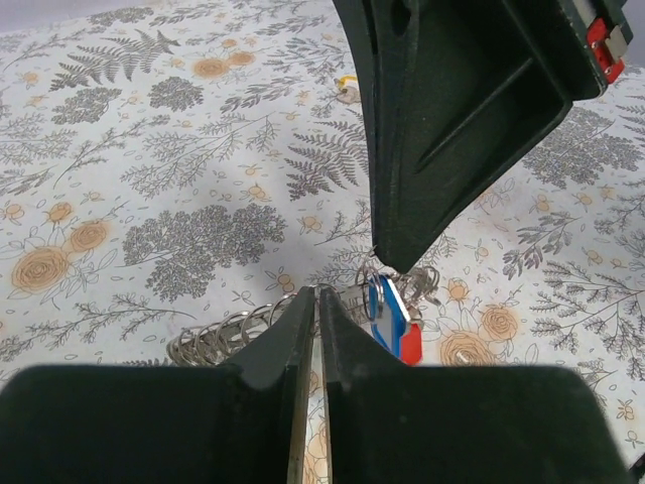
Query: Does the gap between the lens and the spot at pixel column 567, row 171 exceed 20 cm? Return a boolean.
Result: true
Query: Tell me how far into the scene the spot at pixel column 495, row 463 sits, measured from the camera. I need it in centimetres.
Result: 3.0
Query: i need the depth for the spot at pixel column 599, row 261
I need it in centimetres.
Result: 33.6
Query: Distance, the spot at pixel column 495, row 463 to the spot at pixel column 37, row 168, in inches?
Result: 17.1
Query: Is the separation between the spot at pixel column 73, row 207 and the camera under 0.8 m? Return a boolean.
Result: true
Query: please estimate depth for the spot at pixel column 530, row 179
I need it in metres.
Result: 0.387
